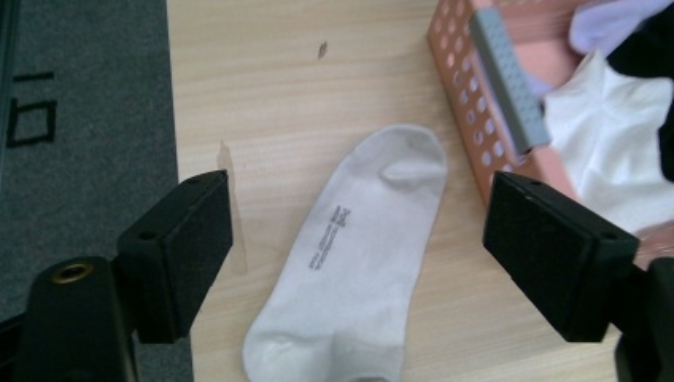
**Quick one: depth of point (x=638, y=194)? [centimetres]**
20.1

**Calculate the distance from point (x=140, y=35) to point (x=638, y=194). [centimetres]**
115.5

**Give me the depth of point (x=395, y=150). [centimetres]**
24.0

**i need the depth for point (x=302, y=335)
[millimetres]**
203

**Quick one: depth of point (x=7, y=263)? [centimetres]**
77.5

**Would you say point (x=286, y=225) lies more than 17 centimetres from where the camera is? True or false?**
true

